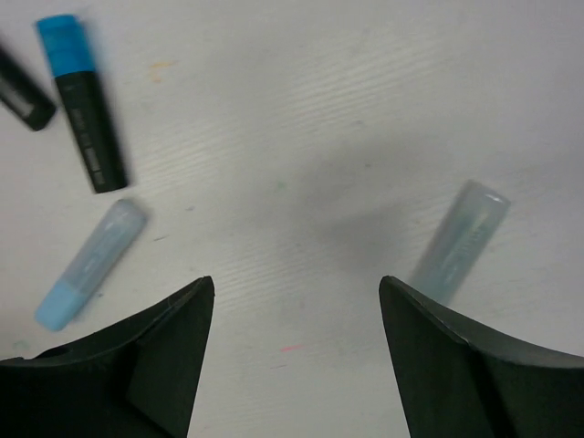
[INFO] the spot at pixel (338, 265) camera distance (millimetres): 227
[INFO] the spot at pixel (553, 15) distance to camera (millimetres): 175
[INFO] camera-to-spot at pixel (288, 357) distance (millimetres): 250
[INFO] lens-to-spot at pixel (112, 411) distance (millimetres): 67
